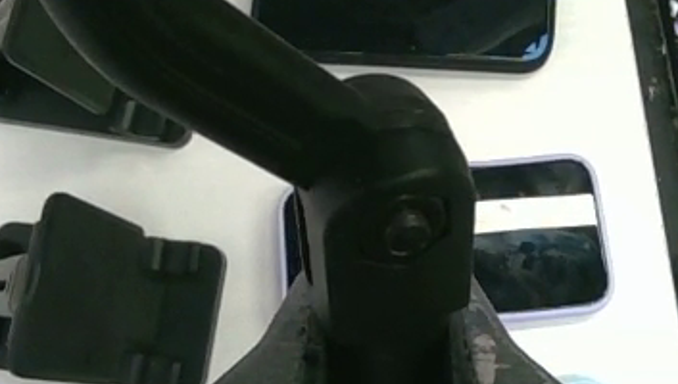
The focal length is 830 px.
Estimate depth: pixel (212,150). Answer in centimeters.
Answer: 42 centimeters or so.
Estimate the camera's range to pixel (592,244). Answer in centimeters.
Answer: I'd say 37 centimeters.
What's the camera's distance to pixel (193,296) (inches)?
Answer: 15 inches, roughly.
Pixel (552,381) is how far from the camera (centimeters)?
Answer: That's 10 centimeters.
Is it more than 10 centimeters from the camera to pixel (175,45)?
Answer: no
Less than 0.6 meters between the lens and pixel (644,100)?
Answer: yes
